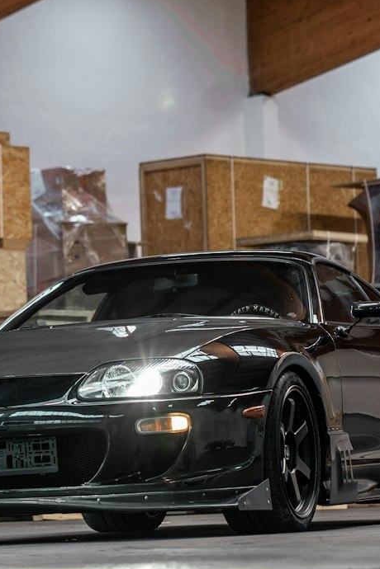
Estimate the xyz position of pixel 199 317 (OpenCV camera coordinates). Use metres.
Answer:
(0.04, 0.14, 7.51)

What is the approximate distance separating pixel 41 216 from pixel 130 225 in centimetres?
483

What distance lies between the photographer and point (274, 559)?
5401mm

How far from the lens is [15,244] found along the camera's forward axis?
53.9ft

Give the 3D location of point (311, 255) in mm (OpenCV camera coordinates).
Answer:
(595, -143, 8613)

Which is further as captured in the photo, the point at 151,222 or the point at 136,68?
the point at 136,68

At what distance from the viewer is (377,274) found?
19.7 metres

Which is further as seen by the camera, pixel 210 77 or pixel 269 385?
pixel 210 77

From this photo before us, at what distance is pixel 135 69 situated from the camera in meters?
24.1

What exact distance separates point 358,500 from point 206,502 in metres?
1.42

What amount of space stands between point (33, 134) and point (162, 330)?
51.9ft

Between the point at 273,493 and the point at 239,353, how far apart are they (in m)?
0.58

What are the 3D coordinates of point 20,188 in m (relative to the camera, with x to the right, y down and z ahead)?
(-1.59, -0.90, 16.50)

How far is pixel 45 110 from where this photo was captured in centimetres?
2300

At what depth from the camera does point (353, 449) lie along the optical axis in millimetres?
7995

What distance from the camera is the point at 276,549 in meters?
5.93

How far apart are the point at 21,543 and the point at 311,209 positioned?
1251 centimetres

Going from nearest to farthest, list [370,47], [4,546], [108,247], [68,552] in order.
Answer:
[68,552]
[4,546]
[108,247]
[370,47]

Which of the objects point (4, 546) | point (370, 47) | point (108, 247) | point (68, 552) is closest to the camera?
point (68, 552)

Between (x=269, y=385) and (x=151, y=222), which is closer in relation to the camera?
(x=269, y=385)

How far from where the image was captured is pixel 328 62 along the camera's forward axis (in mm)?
23820

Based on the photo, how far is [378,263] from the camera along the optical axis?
779 inches

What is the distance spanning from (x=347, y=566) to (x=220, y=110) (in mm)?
20290
